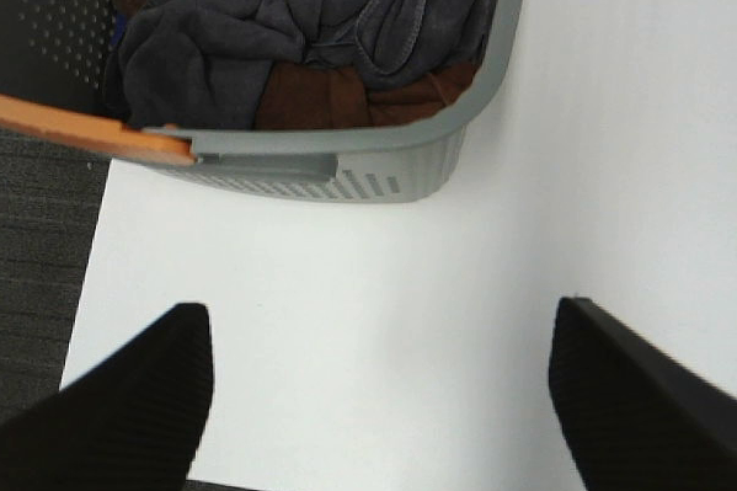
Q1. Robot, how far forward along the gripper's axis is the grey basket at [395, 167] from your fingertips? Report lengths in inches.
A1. Estimated 6.6 in.

